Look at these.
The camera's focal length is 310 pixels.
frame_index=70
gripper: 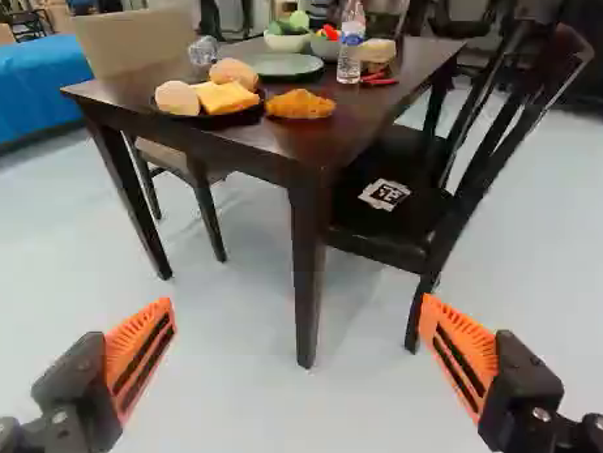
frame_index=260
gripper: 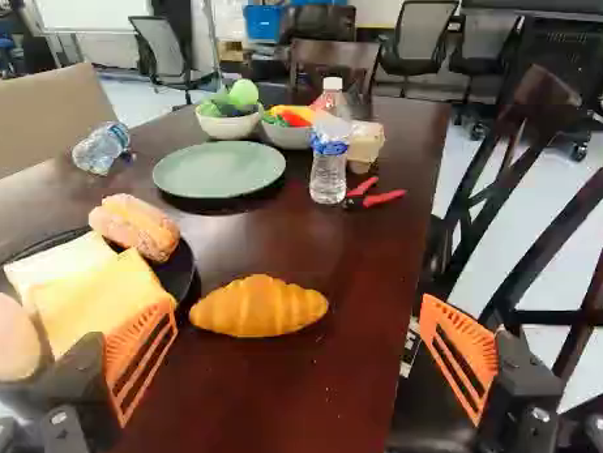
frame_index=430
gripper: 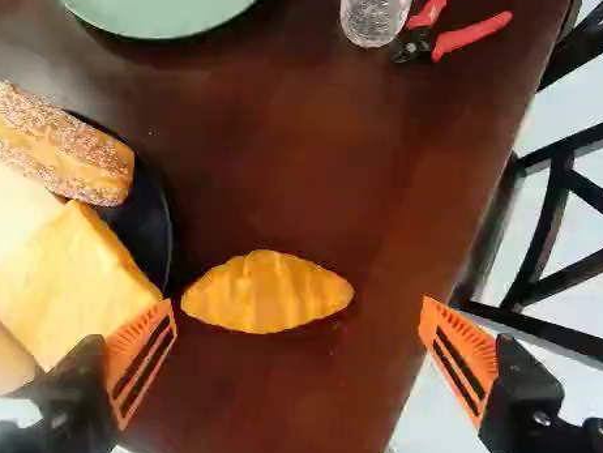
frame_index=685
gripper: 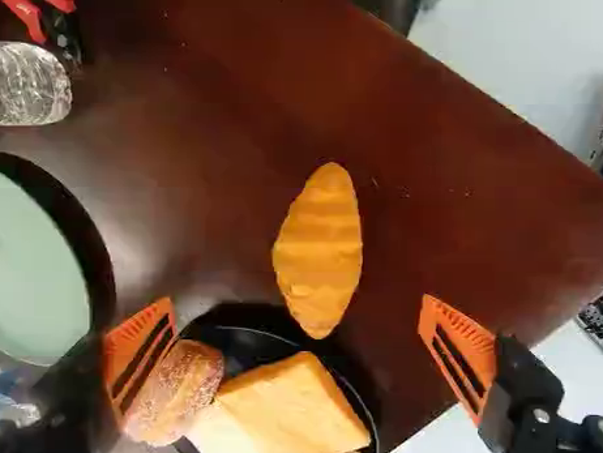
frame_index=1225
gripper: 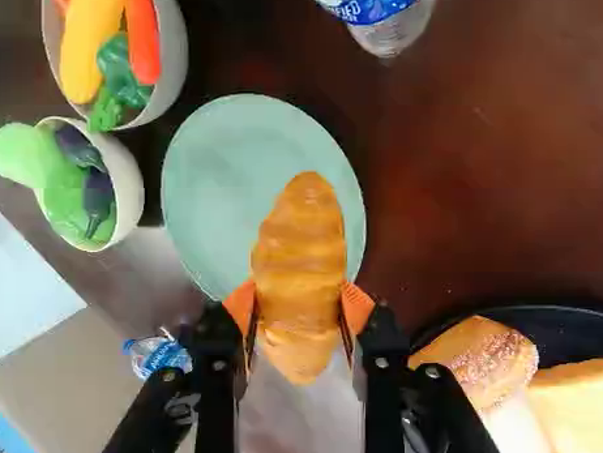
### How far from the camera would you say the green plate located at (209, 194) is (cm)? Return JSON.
{"result_cm": 36.7}

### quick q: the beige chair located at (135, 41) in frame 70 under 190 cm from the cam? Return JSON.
{"result": true}

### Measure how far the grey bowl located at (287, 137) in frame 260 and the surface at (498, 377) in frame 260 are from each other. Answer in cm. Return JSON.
{"result_cm": 62.8}

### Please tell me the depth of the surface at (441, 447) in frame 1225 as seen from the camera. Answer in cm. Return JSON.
{"result_cm": 10.3}

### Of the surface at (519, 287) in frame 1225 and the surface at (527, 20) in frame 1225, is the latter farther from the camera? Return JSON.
{"result": false}

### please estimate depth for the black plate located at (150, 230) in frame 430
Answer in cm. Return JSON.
{"result_cm": 28.0}

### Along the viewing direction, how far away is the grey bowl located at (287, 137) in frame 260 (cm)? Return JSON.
{"result_cm": 68.2}

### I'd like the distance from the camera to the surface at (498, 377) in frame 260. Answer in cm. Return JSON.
{"result_cm": 11.3}

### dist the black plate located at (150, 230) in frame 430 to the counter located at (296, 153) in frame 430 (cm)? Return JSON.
{"result_cm": 15.2}

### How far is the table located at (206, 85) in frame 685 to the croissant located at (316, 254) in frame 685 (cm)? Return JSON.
{"result_cm": 15.1}

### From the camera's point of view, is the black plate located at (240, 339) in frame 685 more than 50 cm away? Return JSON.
{"result": false}

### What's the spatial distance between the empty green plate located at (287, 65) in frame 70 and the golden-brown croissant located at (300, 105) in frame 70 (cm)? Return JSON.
{"result_cm": 42.1}

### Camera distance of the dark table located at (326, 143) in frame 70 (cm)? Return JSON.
{"result_cm": 55.8}

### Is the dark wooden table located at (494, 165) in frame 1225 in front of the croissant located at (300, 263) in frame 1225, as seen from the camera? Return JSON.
{"result": false}

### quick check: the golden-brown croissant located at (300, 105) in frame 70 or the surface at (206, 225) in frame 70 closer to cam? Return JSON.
{"result": "golden-brown croissant located at (300, 105) in frame 70"}

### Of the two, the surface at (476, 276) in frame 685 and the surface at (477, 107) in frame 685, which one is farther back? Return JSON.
{"result": "surface at (476, 276) in frame 685"}

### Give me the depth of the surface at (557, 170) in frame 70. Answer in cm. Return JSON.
{"result_cm": 194.7}

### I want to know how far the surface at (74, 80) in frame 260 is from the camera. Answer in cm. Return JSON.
{"result_cm": 87.6}

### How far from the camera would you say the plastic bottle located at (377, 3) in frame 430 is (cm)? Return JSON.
{"result_cm": 26.1}

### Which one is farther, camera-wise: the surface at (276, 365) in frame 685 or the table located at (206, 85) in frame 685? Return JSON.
{"result": "surface at (276, 365) in frame 685"}

